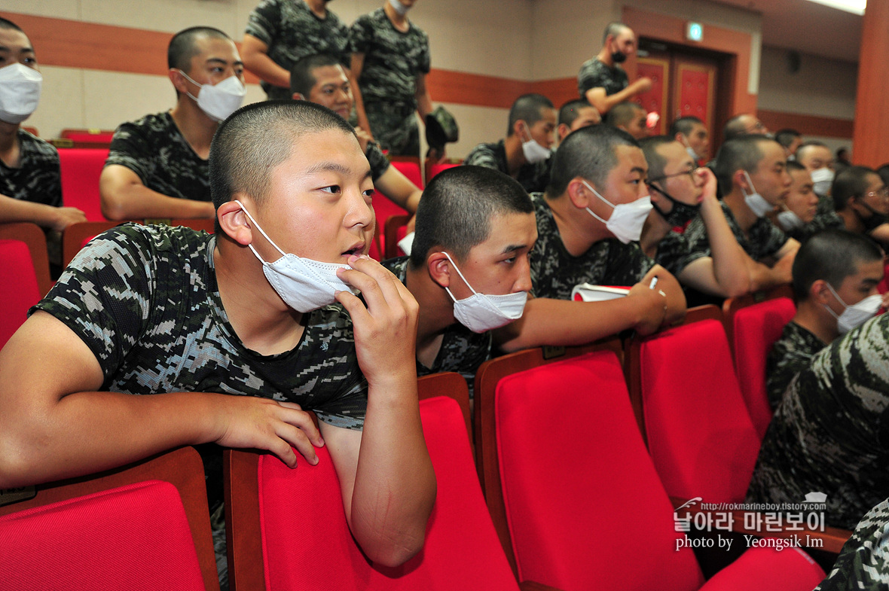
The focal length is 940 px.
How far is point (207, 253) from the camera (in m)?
1.23
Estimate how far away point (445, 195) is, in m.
1.62
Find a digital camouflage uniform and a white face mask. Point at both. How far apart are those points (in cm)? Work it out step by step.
Digital camouflage uniform: pixel (195, 336), depth ≈ 117.0 cm
White face mask: pixel (300, 277), depth ≈ 117.7 cm
Gap across the image ≈ 14.9 cm
Depth gap = 117.7 − 117.0 = 0.7 cm
Straight-line distance = √(gap across the image² + depth gap²) = √(14.9² + 0.7²) = 14.9 cm
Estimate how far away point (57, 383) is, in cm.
98.1
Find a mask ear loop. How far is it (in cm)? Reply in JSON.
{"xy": [261, 232], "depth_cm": 118.1}
